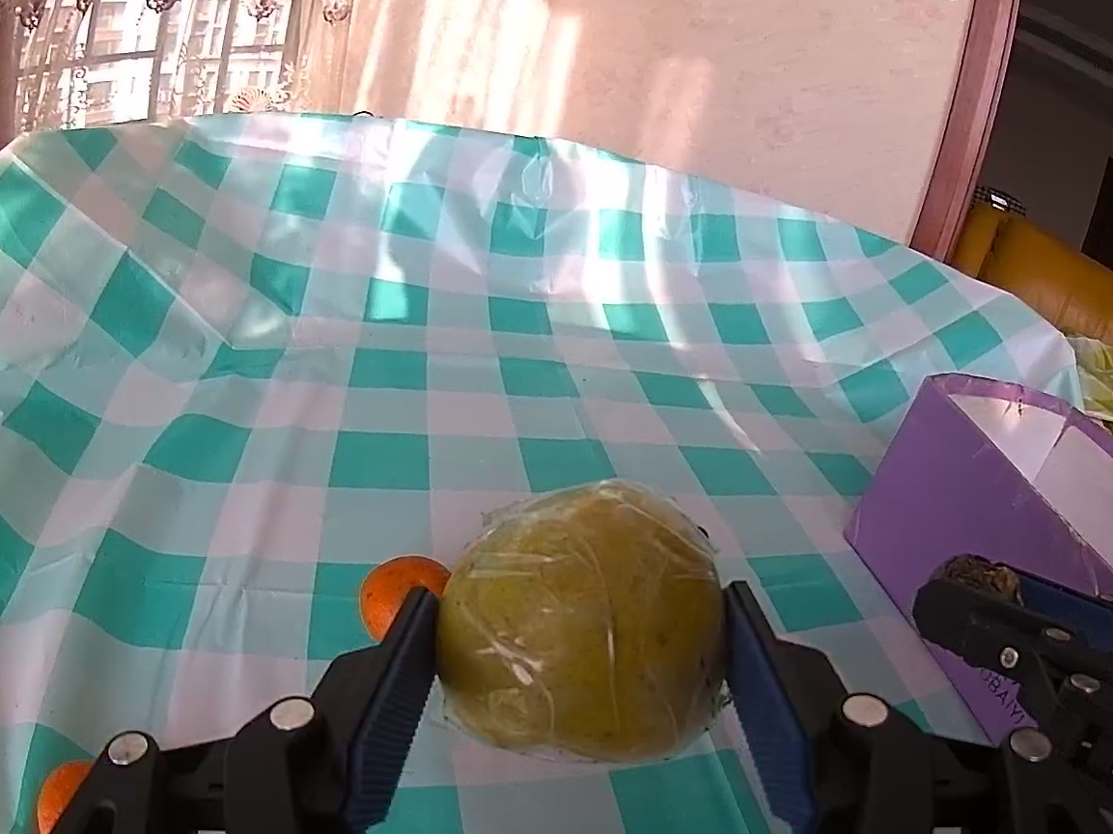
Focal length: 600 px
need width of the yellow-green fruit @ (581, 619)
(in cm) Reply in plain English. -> From the image, the width of the yellow-green fruit @ (581, 619) is estimated at 5.4 cm.
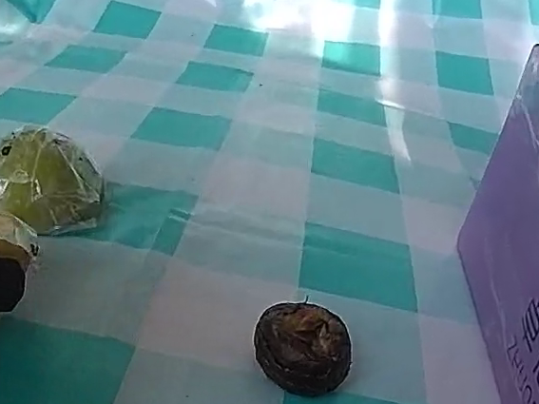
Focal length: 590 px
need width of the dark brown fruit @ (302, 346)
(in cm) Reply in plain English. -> From the image, the width of the dark brown fruit @ (302, 346) is estimated at 3.5 cm.
